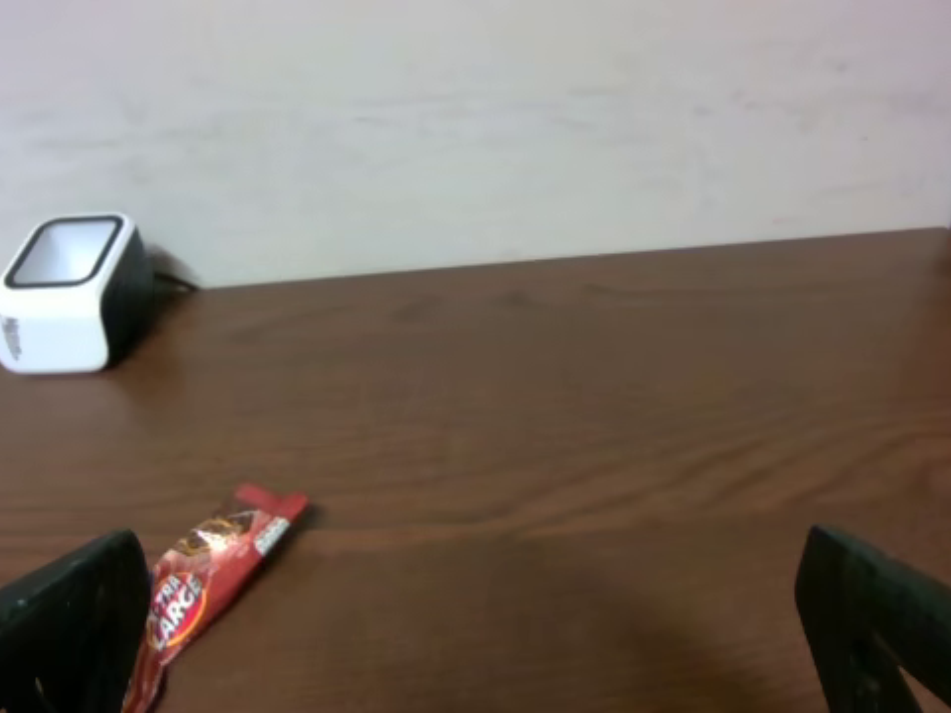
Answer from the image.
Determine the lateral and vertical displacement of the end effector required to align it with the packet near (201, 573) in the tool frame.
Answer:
Left: 11.6cm, down: 13.2cm.
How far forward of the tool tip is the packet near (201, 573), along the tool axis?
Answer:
14.2cm.
